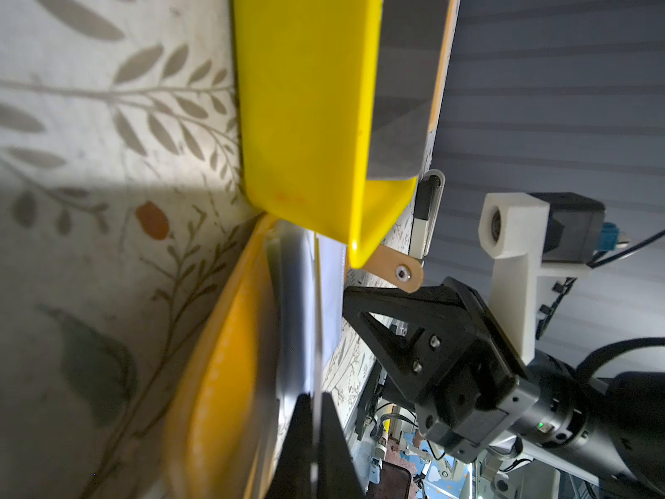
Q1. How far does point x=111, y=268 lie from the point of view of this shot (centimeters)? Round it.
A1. 5

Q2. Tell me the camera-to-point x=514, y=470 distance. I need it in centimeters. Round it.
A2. 77

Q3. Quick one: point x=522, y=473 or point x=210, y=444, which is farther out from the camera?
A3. point x=522, y=473

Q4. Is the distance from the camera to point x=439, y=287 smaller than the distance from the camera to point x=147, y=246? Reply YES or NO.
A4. NO.

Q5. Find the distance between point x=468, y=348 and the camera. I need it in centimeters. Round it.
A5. 17

